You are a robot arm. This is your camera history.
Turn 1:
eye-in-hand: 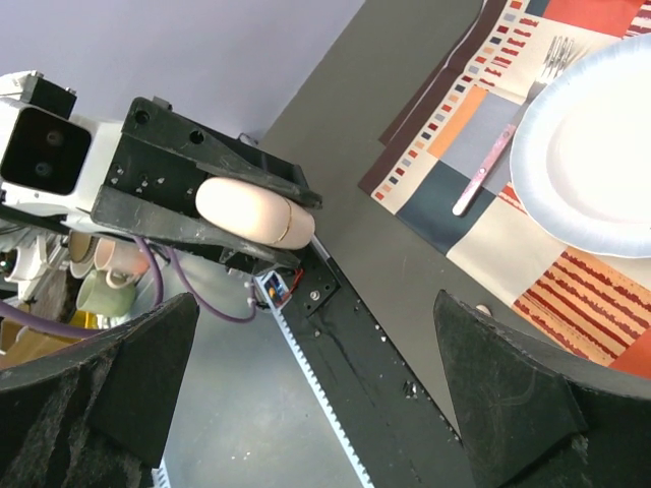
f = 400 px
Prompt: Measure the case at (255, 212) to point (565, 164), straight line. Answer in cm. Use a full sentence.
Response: Taking depth into account, the case at (255, 212) and point (565, 164) are 35.5 cm apart.

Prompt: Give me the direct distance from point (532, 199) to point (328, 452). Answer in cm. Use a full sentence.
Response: The segment joining point (532, 199) and point (328, 452) has a length of 37.7 cm.

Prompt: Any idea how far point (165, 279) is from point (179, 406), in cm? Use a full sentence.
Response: Point (165, 279) and point (179, 406) sit about 26.2 cm from each other.

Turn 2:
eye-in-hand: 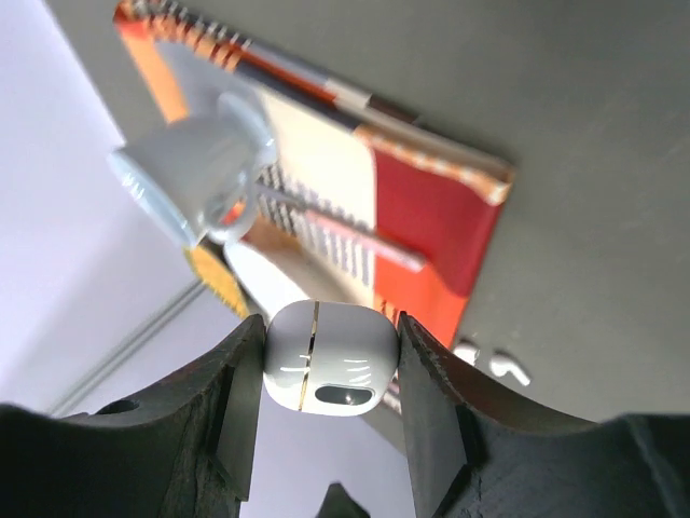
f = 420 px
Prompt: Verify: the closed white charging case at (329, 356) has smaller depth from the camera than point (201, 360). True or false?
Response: False.

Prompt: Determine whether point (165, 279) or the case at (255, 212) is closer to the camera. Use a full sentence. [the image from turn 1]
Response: Of point (165, 279) and the case at (255, 212), nearest the camera position is the case at (255, 212).

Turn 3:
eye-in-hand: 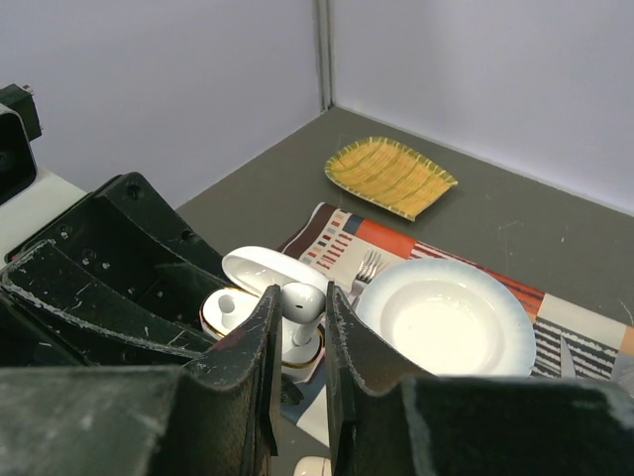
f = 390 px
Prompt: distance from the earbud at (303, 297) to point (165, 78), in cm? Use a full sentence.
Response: The Euclidean distance from the earbud at (303, 297) to point (165, 78) measures 61.4 cm.

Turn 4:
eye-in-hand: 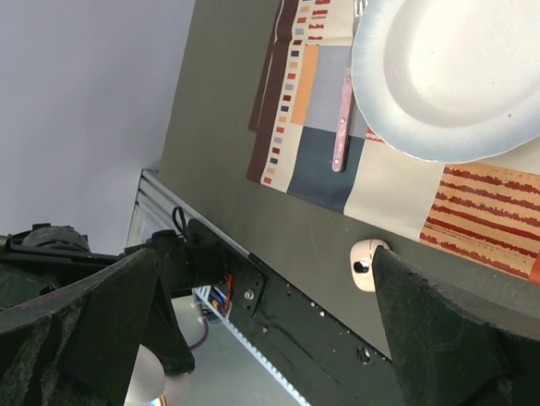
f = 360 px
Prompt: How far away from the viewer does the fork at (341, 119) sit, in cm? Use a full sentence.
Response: The fork at (341, 119) has a depth from the camera of 41.0 cm.

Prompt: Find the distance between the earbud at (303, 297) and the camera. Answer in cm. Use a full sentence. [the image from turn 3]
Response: Looking through the camera, the earbud at (303, 297) is about 14.7 cm away.

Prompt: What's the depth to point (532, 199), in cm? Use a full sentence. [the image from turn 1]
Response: In camera coordinates, point (532, 199) has a depth of 38.1 cm.

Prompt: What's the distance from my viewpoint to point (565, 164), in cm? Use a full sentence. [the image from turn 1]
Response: The picture puts point (565, 164) at a depth of 39.1 cm.

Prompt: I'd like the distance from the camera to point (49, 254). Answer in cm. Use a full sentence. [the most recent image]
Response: Point (49, 254) has a depth from the camera of 20.9 cm.

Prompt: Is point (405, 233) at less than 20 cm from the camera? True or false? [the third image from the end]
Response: False.

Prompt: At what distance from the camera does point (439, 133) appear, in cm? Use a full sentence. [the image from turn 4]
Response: The camera sees point (439, 133) at a depth of 30.8 cm.

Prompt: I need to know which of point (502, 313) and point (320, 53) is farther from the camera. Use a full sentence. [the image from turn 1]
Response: Looking at point (502, 313) and point (320, 53), the one further back is point (320, 53).

